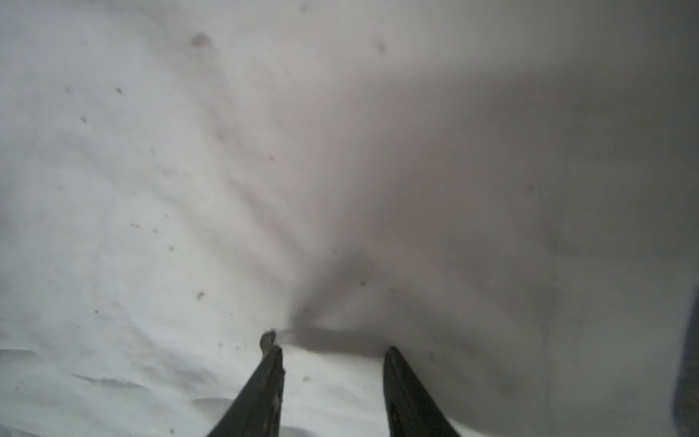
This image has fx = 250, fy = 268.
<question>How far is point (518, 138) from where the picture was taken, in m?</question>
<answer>0.066 meters from the camera.</answer>
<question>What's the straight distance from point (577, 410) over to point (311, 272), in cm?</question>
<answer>I'd say 10.1 centimeters.</answer>
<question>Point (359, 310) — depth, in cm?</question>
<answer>I'd say 9.5 centimeters.</answer>
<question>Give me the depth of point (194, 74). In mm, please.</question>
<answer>The camera is 80 millimeters from point (194, 74).</answer>
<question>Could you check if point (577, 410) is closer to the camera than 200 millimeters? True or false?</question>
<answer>true</answer>
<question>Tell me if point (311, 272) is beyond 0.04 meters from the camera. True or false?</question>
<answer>true</answer>
